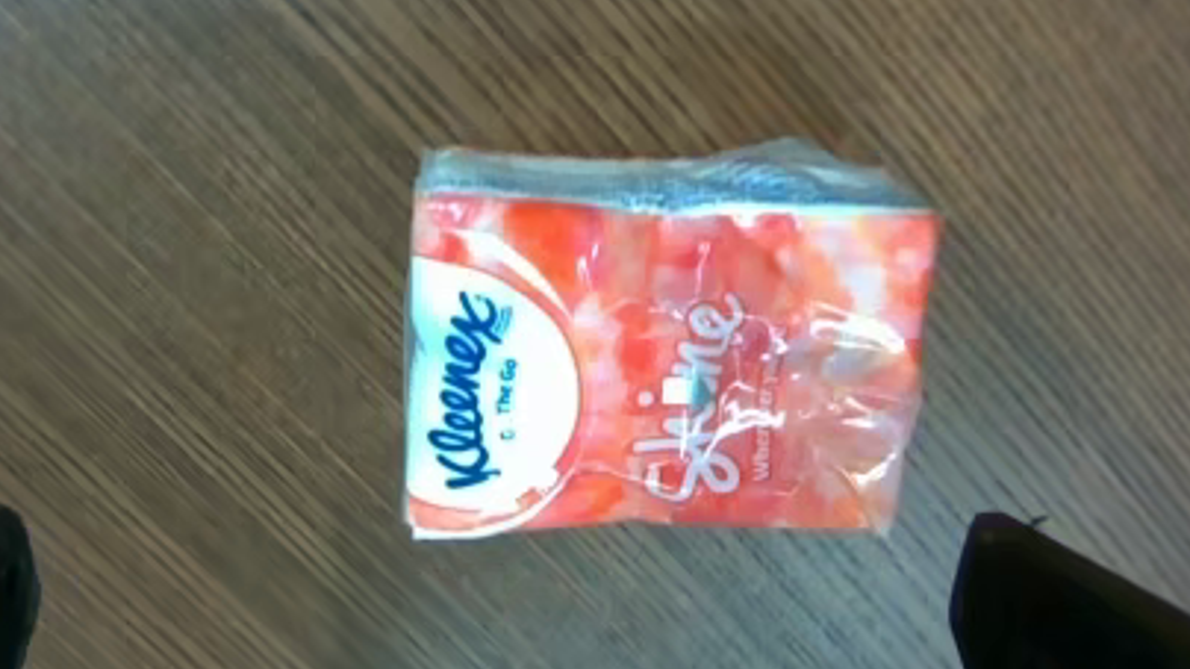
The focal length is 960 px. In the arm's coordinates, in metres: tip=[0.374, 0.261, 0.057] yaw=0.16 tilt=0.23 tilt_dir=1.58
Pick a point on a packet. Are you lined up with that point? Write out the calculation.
Packet: at (664, 307)
Going straight down, the gripper lands at: (485, 417)
Error right in the image ≈ 0.024 m
Error up in the image ≈ 0.014 m
Image right, in the arm's axes = (cos(yaw), sin(yaw)) = (cos(0.16), sin(0.16)) = (0.987, 0.159)
Image up, in the arm's axes = (-sin(yaw), cos(yaw)) = (-0.159, 0.987)
Move = error right × image right + error up × image up = 0.024 × (0.987, 0.159) + 0.014 × (-0.159, 0.987) = (0.021, 0.018) m
Target = tip + move = (0.374, 0.261) + (0.021, 0.018) = (0.395, 0.279) m
Length of the move = √(0.021² + 0.018²) = 0.028 m
Lined up (within 0.02 m)? 0.028 ≥ 0.02, so no
